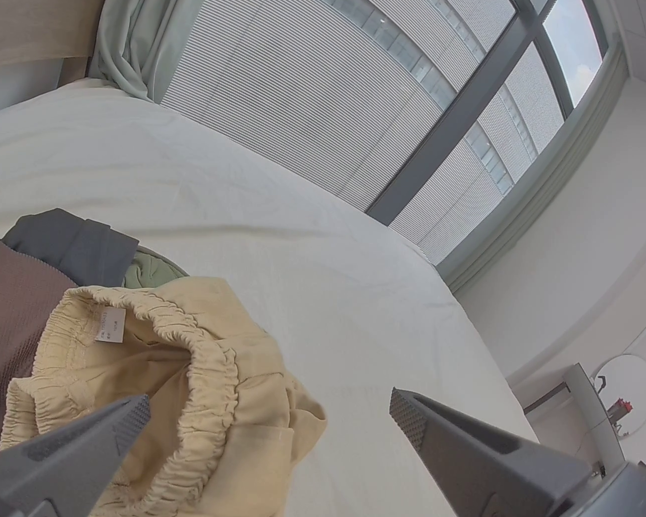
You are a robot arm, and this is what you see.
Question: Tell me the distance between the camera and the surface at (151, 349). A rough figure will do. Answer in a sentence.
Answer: I'd say 176 millimetres.

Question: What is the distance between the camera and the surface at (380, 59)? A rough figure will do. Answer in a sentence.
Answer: It's roughly 1026 millimetres from the lens.

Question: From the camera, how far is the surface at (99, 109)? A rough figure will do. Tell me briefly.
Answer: 462 millimetres or so.

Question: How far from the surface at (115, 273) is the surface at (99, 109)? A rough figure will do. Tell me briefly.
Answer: Straight line: 623 millimetres.

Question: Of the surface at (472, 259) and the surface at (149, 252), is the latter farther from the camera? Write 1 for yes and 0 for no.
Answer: 0

